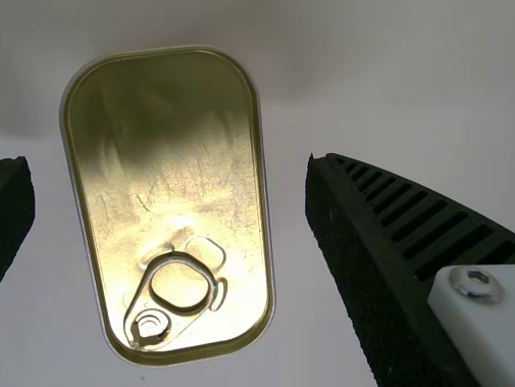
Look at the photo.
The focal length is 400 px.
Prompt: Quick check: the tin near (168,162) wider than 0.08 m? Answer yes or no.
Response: no

